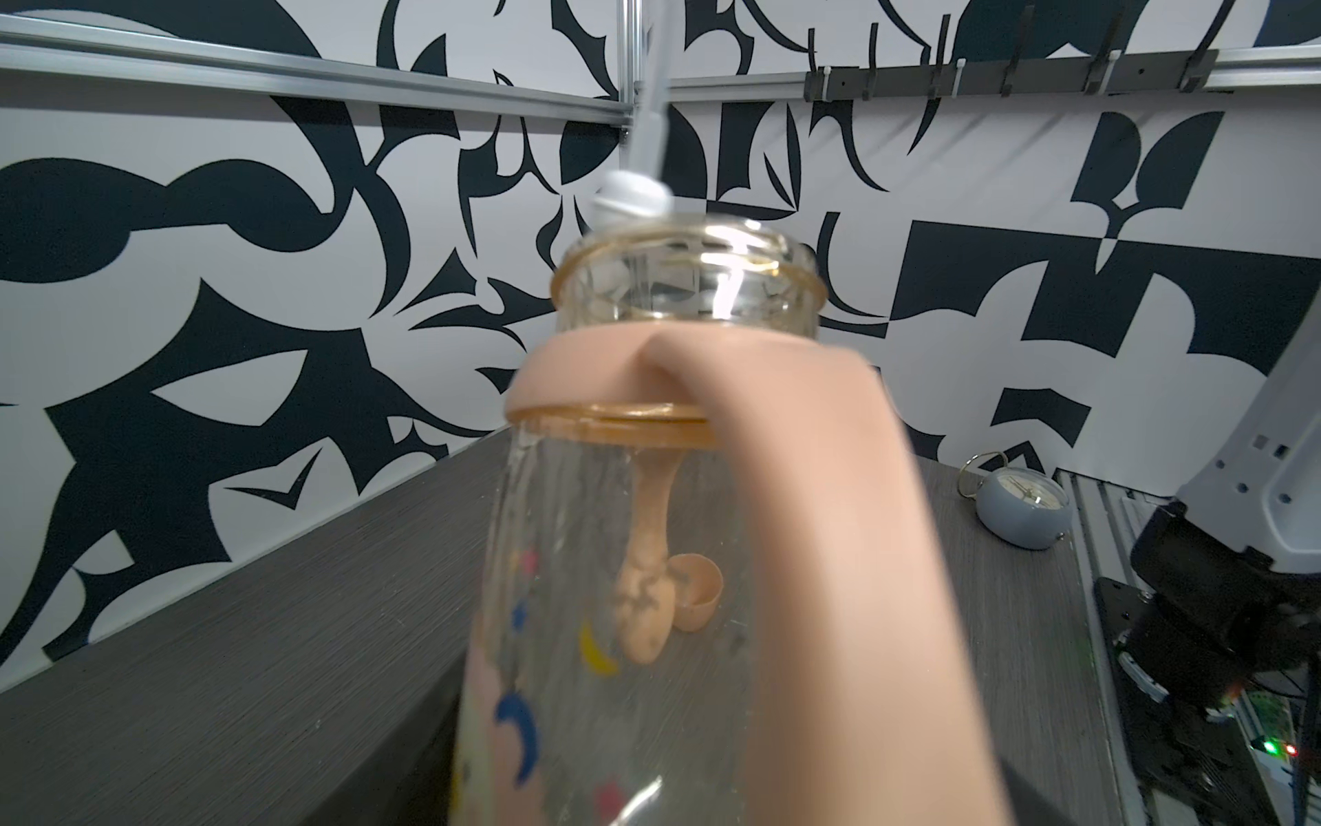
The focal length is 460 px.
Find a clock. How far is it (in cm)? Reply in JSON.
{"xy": [1023, 505], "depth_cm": 50.1}
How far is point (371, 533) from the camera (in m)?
0.503
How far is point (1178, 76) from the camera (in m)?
0.445
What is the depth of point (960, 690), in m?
0.047
